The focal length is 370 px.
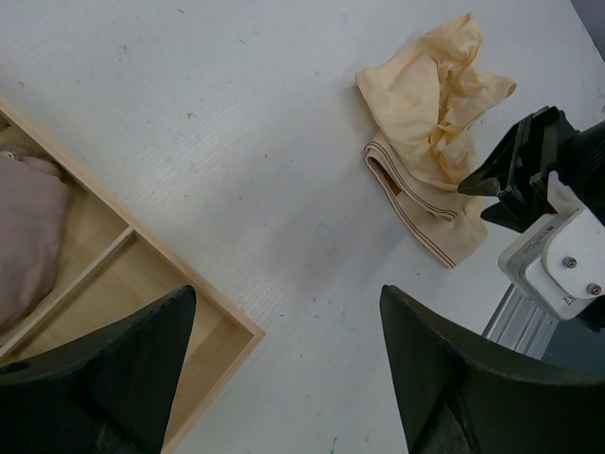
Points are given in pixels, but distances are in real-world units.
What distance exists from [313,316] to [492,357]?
0.850 feet

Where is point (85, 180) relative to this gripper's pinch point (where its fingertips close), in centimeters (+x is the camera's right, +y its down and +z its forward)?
(-12.7, -5.4, 7.2)

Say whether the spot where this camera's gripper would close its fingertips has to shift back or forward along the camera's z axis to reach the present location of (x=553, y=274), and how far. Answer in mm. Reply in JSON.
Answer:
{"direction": "forward", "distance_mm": 26}

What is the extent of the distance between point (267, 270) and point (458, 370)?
9.78 inches

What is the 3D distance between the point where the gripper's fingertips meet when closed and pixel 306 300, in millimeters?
185

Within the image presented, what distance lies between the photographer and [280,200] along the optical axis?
326 millimetres

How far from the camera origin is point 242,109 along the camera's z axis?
318 mm

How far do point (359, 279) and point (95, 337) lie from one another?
28.2 centimetres

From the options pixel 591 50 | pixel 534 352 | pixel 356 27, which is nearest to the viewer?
pixel 356 27

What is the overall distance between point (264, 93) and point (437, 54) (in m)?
0.192

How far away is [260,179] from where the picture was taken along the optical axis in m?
0.319

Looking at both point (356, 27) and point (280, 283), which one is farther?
point (356, 27)

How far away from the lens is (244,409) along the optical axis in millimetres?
297

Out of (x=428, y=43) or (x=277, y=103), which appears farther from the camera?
(x=428, y=43)

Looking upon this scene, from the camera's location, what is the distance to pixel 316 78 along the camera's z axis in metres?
0.352

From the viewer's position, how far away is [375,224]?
0.367 metres

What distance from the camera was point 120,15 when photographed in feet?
0.928

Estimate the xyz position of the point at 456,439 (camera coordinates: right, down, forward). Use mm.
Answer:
(31, 44, 77)

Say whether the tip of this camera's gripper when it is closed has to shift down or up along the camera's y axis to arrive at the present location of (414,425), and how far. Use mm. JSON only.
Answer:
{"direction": "down", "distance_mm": 32}

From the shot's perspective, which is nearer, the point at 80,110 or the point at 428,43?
the point at 80,110

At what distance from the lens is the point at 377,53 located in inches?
15.23

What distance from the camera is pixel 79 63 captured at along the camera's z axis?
10.55 inches

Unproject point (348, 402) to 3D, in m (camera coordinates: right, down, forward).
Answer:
(0.037, 0.159, 0.338)

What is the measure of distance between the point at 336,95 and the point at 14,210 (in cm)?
27.5

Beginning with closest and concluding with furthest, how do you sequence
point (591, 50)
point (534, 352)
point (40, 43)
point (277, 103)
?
point (40, 43), point (277, 103), point (534, 352), point (591, 50)

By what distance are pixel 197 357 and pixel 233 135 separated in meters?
0.181

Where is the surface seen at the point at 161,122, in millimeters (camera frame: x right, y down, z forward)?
(-116, -85, 288)
